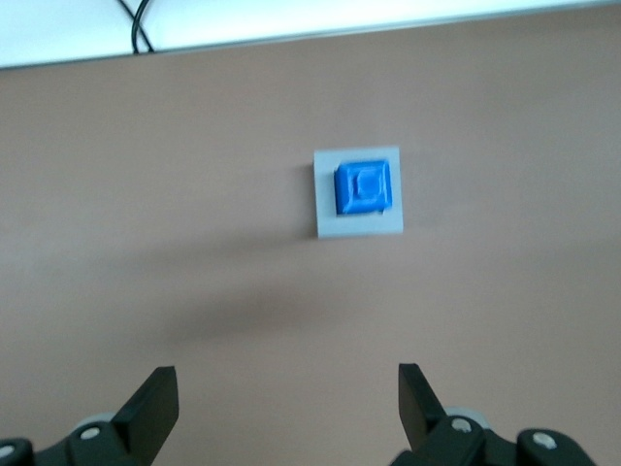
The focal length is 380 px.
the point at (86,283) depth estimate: 462 mm.
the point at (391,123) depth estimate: 469 mm.
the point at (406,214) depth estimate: 470 mm.
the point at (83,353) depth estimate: 460 mm.
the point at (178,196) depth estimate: 464 mm.
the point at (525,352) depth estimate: 468 mm.
